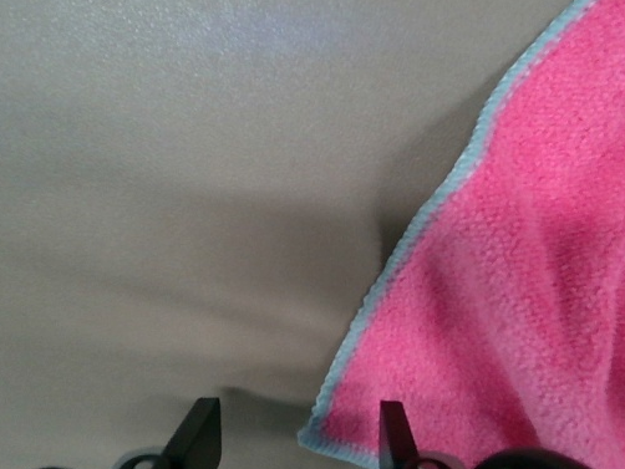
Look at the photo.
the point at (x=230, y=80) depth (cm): 14.2
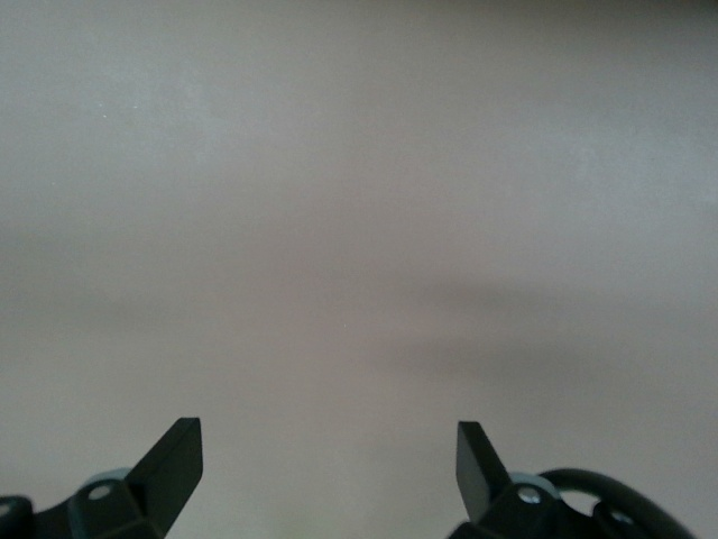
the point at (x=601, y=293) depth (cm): 57.0
